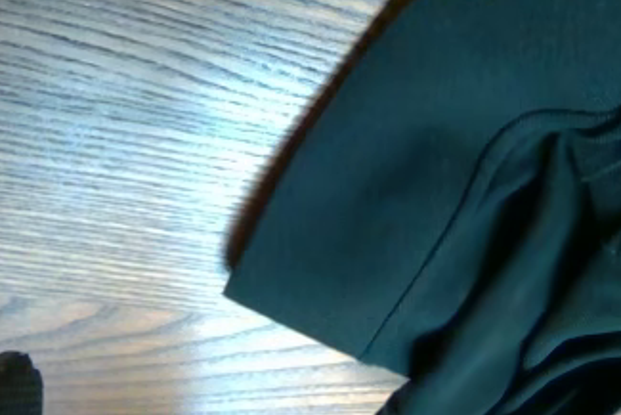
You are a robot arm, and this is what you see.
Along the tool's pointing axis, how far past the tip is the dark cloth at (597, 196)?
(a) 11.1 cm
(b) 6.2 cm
(a)
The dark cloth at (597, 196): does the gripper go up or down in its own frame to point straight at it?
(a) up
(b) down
(b)
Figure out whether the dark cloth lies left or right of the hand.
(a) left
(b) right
(b)
